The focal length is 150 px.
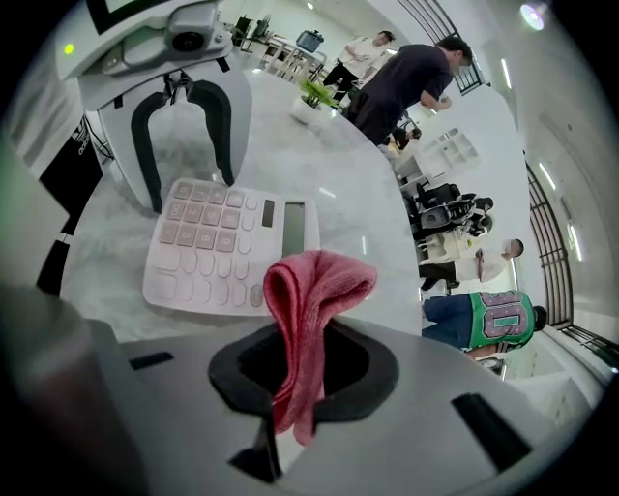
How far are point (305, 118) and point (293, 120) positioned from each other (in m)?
0.025

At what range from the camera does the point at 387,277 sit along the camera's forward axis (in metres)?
0.277

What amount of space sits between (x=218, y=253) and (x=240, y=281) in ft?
0.097

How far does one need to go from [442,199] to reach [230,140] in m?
3.467

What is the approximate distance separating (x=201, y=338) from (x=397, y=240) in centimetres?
42.8

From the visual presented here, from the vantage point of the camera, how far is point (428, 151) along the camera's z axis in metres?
2.450

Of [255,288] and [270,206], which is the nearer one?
[255,288]

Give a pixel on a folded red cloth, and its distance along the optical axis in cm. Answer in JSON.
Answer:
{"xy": [310, 311], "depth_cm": 7.9}

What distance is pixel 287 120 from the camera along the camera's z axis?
24.0 cm

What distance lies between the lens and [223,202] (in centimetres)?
12.1

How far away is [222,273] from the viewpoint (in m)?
0.105

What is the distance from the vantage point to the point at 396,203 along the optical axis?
1.380ft

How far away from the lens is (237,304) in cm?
10.4

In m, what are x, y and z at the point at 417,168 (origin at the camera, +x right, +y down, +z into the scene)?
(2.496, -1.718, 2.683)

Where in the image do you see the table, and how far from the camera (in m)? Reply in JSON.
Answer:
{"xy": [362, 198], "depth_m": 0.300}

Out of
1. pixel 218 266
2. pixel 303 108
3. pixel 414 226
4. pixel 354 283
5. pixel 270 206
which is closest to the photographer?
pixel 354 283

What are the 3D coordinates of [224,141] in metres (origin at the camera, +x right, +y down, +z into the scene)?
(-0.070, -0.083, 0.096)

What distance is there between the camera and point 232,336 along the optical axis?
0.113 m

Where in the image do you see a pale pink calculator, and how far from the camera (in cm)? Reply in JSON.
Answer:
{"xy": [227, 246], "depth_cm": 11.2}

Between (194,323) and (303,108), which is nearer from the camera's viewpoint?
(194,323)
